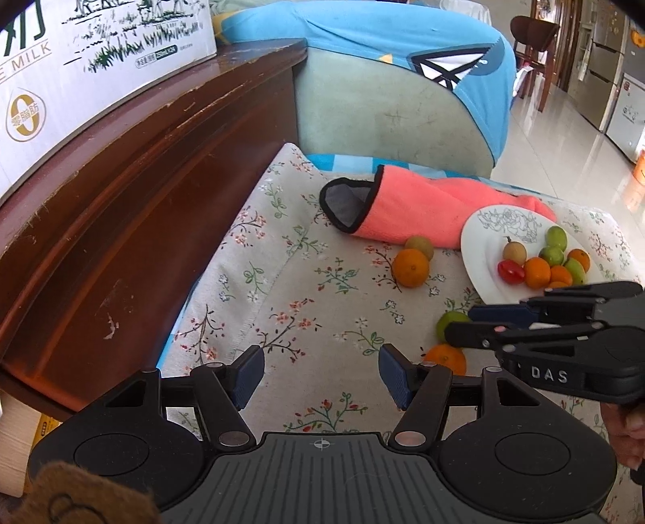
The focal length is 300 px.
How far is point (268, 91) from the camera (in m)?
0.292
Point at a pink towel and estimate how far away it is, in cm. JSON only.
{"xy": [404, 204], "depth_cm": 29.7}
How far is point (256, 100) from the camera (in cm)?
27.2
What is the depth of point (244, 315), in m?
0.250
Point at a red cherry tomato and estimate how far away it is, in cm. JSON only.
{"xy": [509, 270], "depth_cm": 24.7}
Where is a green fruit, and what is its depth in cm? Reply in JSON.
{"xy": [556, 235], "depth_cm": 27.0}
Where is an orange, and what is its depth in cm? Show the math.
Position in the image: (410, 266)
Endpoints: (410, 248), (410, 287)
Size in pixels = 287 − 248 = 39 px
Actual size ≈ 3.4 cm
Distance from the camera = focal length × actual size ÷ size in pixels = 300 × 3.4 ÷ 39 = 26.2 cm
